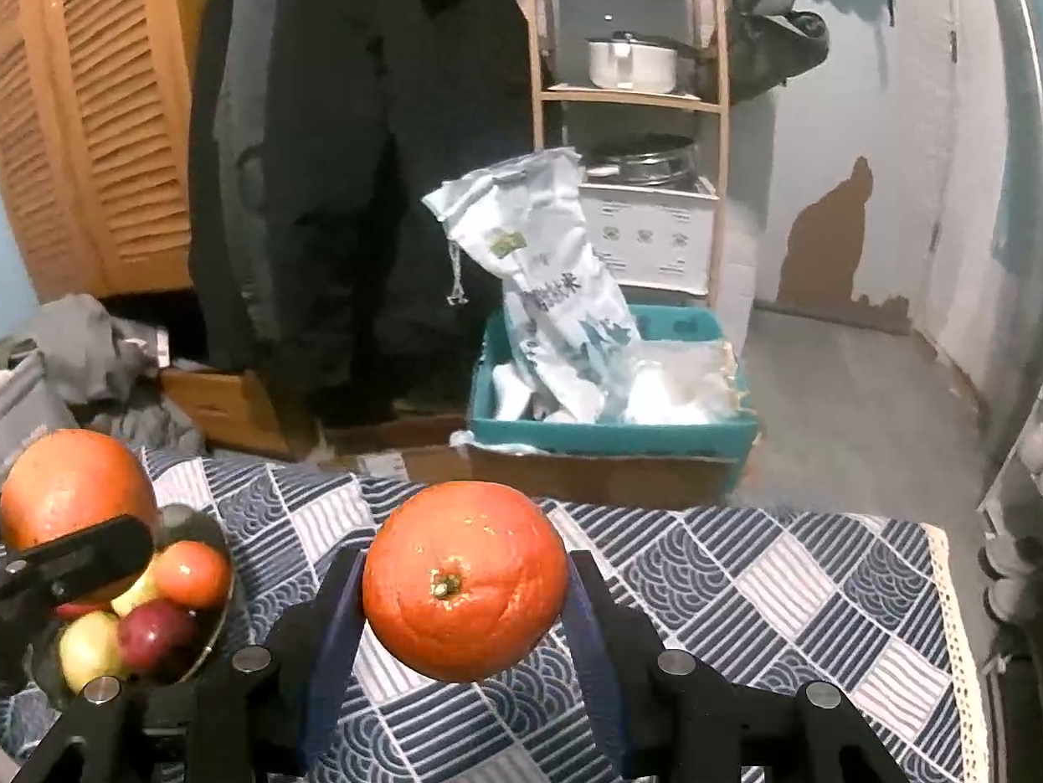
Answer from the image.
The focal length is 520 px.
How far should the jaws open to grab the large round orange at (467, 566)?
For the large round orange at (467, 566), the width is 4.3 centimeters.
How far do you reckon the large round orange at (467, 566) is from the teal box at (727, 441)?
In the real scene, the large round orange at (467, 566) and the teal box at (727, 441) are separated by 55.8 centimeters, point to point.
